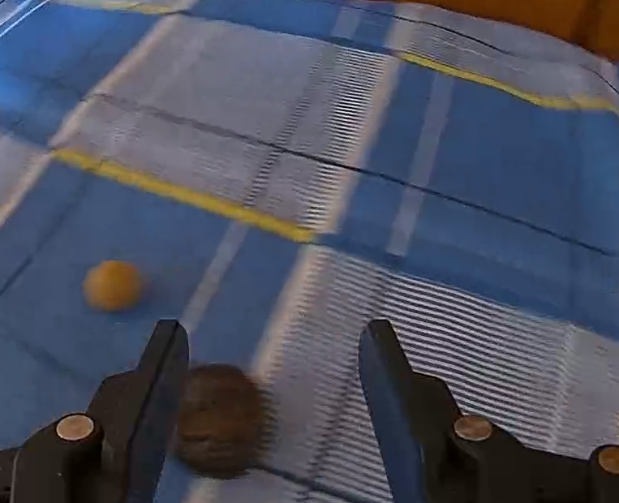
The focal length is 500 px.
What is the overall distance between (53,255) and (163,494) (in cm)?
13.3

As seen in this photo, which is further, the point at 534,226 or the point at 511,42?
the point at 511,42

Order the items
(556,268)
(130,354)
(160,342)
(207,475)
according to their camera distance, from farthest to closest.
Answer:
1. (556,268)
2. (130,354)
3. (207,475)
4. (160,342)

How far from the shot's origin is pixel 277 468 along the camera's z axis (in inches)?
7.34

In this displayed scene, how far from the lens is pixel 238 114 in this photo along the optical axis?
287 mm

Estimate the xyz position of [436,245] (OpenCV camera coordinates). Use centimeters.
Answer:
(6.3, -0.2, 24.2)

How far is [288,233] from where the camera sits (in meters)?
0.245

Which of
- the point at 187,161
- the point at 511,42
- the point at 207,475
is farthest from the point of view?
the point at 511,42

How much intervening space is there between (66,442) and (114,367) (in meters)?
0.143

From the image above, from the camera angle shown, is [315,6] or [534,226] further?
[315,6]

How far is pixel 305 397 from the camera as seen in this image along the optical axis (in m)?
0.203

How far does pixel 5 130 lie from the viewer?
0.918 feet

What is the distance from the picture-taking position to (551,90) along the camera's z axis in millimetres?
302

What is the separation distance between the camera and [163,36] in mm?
332

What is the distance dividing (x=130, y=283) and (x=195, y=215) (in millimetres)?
54

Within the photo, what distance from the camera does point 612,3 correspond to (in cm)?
30.8

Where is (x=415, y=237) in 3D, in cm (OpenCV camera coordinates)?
(5.3, -0.6, 24.4)

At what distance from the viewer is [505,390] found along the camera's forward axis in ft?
0.670

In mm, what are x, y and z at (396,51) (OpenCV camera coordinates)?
(61, -135, 319)

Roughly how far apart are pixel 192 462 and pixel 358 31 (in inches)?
11.61

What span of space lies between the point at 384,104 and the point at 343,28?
83mm

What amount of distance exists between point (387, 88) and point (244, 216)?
0.421 ft

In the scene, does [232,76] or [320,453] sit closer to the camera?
[320,453]
